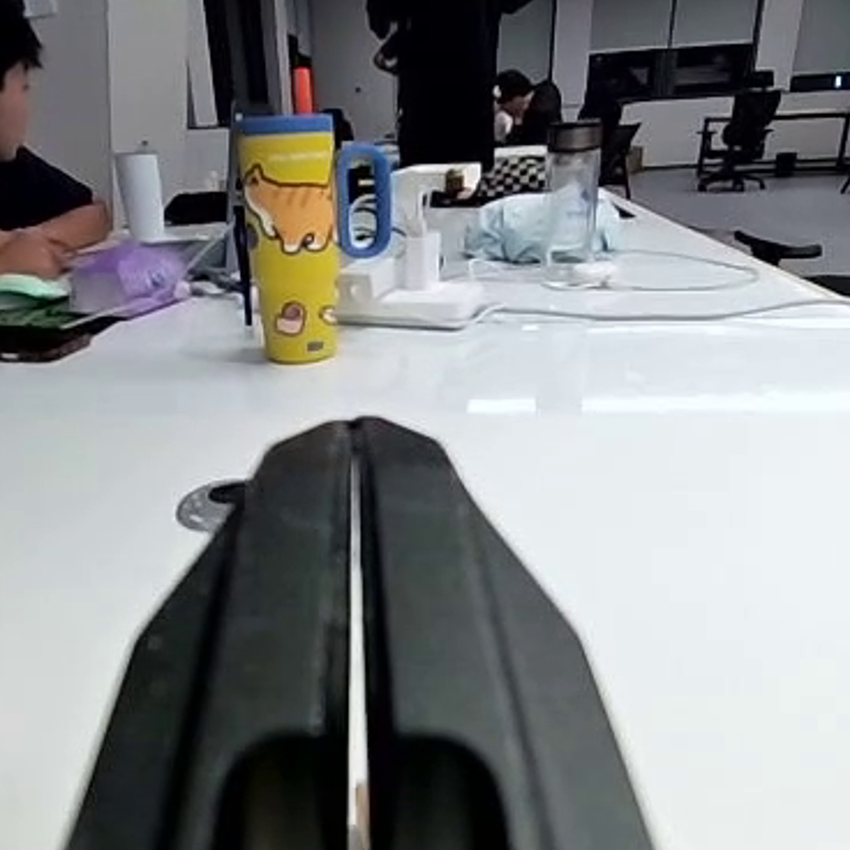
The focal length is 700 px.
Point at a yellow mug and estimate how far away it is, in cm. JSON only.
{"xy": [289, 239], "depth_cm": 59.7}
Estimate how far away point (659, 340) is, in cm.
62.6
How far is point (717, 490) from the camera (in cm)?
37.6
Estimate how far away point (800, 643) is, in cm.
26.9
